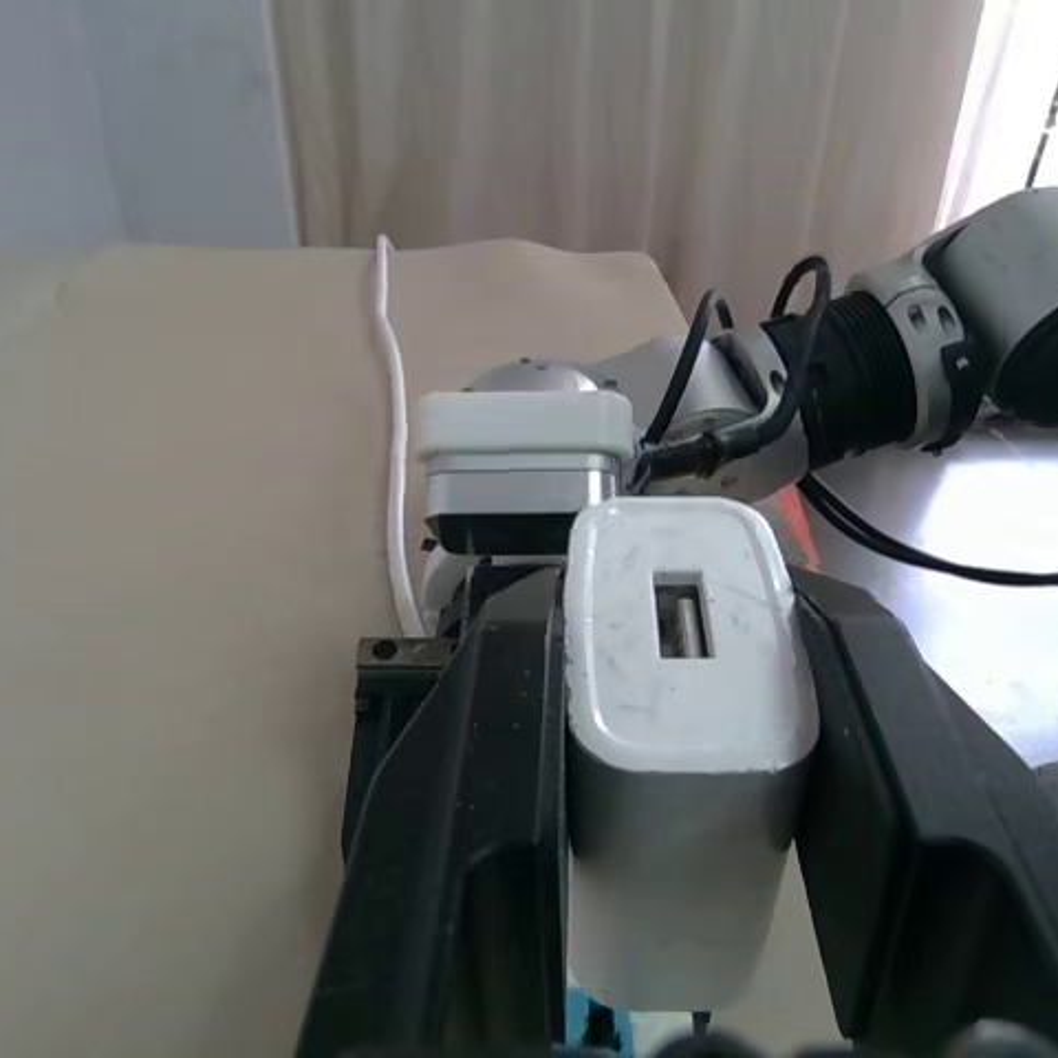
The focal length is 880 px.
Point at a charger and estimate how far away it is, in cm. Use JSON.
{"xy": [679, 686], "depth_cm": 7.5}
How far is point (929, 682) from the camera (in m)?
0.073
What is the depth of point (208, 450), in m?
0.402
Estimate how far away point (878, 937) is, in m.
0.064
